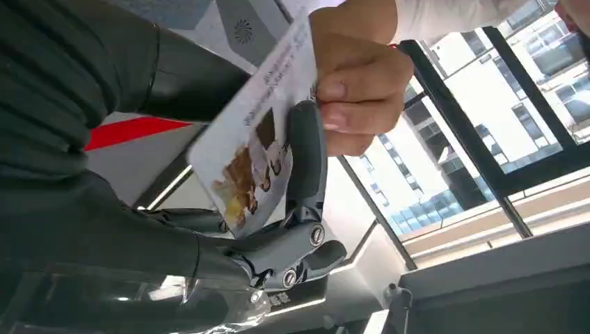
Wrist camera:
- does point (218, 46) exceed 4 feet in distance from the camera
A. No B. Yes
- B
